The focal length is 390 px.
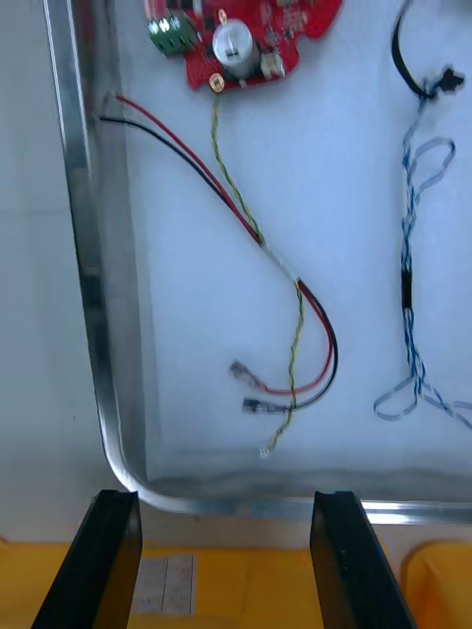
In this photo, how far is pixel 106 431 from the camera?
19.7 cm

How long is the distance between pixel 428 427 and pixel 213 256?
14.5cm

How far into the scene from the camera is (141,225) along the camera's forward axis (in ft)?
0.646

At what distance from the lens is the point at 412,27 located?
16.5 cm

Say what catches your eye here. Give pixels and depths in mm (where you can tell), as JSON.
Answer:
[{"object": "round red circuit board", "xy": [251, 34], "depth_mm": 149}, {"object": "orange-looking yellow plastic bin", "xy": [256, 595], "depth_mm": 212}, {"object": "shiny rectangular metal tray", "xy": [83, 257], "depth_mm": 175}, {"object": "black cable", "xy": [398, 57]}]

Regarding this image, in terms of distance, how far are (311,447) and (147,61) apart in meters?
0.212

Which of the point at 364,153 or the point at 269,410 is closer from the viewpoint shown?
the point at 364,153

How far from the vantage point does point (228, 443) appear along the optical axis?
21.8cm

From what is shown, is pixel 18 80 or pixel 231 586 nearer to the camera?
pixel 18 80

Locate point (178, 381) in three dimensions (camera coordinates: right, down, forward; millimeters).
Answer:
(-27, 37, 214)

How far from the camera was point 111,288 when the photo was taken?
0.604 feet

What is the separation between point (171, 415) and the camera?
21.8 centimetres

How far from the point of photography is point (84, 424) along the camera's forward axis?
23.9 cm

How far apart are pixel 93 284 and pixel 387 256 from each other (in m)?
0.140

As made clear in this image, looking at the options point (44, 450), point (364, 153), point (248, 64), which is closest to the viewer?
point (248, 64)

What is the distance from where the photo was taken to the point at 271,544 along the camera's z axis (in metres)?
0.243

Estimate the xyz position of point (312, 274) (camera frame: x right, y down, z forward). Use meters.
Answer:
(0.042, -0.020, 0.193)

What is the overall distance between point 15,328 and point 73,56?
0.148 metres
